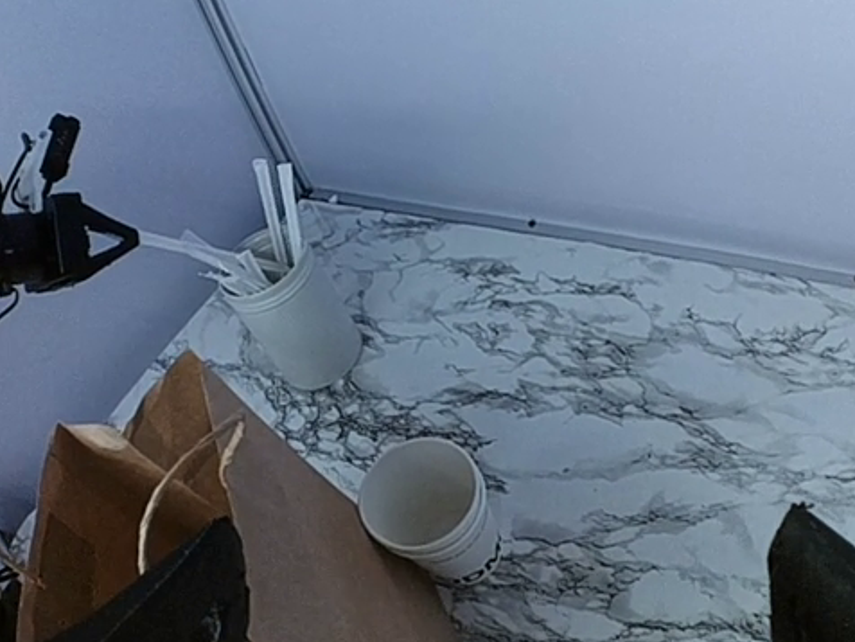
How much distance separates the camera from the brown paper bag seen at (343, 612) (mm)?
approximately 255 mm
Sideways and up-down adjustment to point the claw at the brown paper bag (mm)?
left by 77 mm, down by 182 mm
